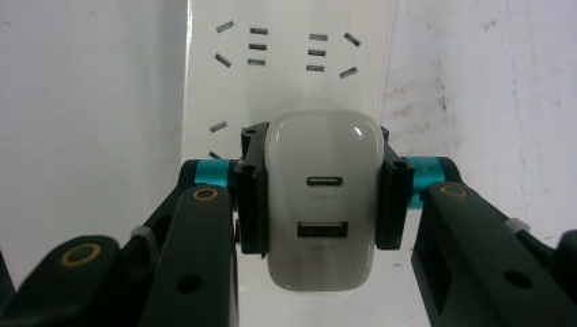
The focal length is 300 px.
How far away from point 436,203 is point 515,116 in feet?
0.41

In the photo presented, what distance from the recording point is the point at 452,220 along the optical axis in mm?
66

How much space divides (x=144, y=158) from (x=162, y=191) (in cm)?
2.0

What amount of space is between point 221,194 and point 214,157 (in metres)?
0.06

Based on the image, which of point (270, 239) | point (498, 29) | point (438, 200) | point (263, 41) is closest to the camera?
point (438, 200)

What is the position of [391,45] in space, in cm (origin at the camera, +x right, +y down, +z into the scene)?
(5.4, -6.1, 15.2)

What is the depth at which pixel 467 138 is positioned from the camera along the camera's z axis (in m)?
0.16

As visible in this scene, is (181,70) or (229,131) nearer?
(229,131)

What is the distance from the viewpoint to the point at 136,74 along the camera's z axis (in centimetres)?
15.6

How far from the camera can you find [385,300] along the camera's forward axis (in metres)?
0.17

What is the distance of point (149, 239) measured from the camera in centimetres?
7.2

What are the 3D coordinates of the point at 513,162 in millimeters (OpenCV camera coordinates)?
(124, -1, 160)

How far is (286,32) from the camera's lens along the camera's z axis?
12.4 cm

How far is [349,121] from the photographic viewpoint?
0.09 metres

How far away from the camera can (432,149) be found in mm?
160

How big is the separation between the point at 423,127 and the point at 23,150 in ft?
0.72

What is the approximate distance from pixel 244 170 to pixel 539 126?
0.17 m

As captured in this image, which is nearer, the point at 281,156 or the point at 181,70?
the point at 281,156

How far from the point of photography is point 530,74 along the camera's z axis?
0.502 feet

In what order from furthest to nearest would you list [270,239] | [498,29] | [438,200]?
[498,29], [270,239], [438,200]

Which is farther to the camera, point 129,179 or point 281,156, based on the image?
point 129,179

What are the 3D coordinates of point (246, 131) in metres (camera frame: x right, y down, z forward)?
(-0.017, -0.014, 0.124)
